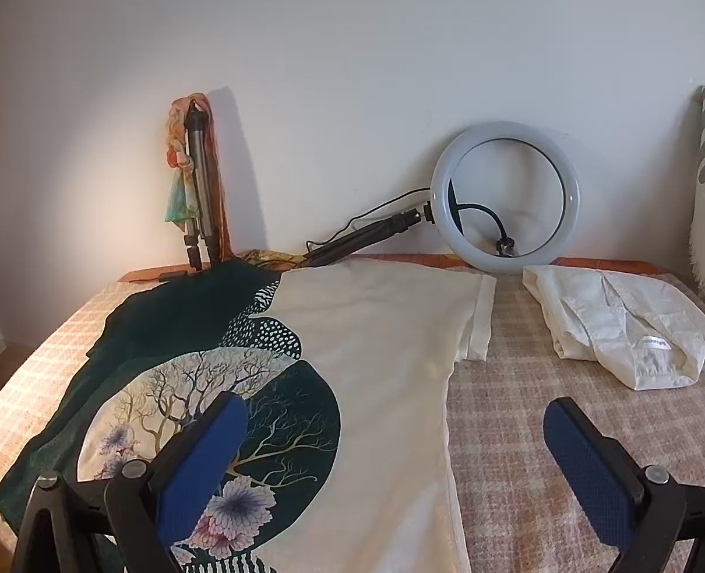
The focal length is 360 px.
Compare the surface at (x=249, y=120) with the surface at (x=203, y=459): which one is closer to the camera?
Answer:
The surface at (x=203, y=459)
Find a tripod. Give the pixel, then the depth in cm. Write absent for anything that's not in the picture.
Answer:
(x=201, y=194), 63.6 cm
At which pixel can you see the folded white garment, and how far away, in cm? Write absent for anything that's not in the picture.
Answer:
(x=626, y=334), 33.7 cm
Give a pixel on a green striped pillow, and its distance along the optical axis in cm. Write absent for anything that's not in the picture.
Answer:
absent
